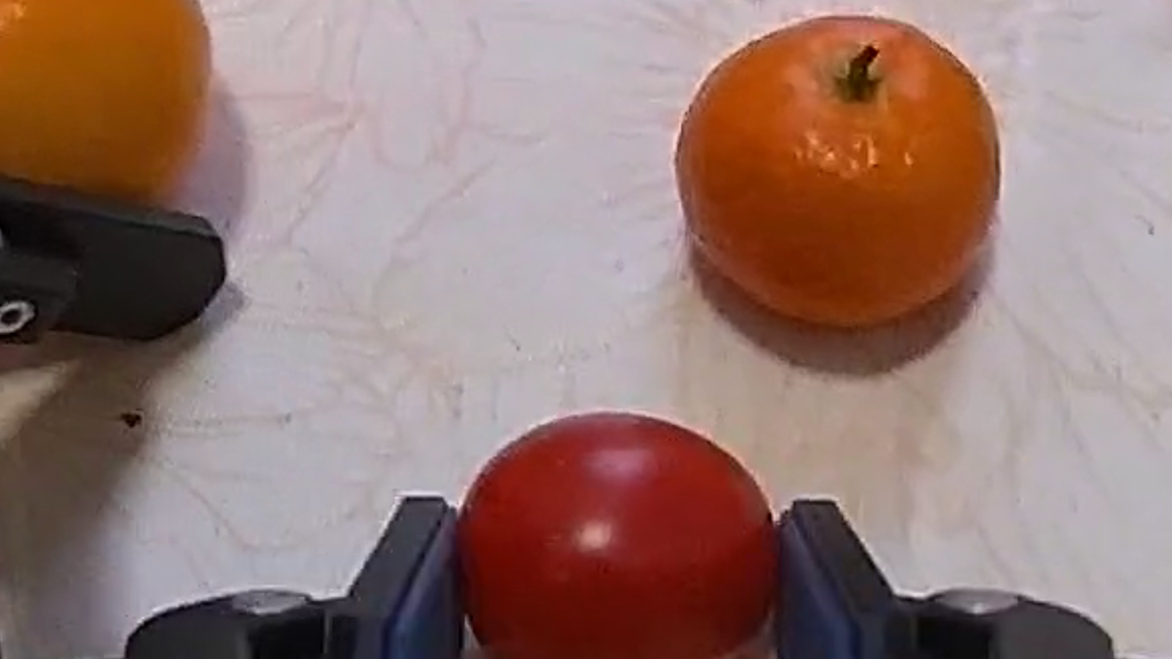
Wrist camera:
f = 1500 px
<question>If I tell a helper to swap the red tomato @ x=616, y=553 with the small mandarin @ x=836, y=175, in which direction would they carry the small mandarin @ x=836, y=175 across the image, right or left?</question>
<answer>left</answer>
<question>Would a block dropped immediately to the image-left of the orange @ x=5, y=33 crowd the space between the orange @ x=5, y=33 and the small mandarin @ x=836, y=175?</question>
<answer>no</answer>
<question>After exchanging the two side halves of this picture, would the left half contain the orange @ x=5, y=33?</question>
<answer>no</answer>
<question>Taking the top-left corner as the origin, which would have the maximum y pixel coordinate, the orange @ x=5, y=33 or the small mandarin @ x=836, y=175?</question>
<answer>the small mandarin</answer>
